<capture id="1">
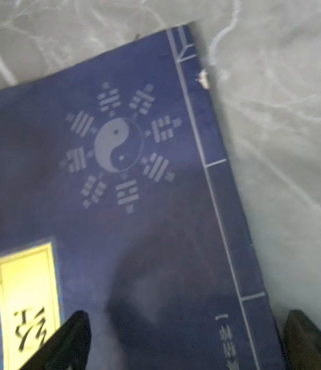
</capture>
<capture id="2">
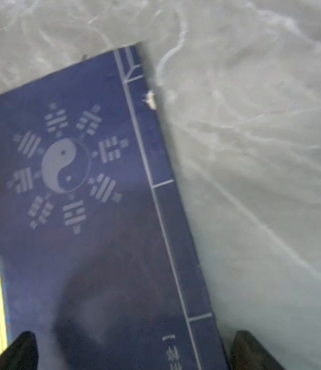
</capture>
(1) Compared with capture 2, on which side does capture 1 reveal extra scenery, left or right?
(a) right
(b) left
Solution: b
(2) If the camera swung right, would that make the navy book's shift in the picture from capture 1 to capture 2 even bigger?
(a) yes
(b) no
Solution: a
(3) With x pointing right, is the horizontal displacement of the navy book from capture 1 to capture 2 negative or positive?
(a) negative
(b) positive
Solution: a
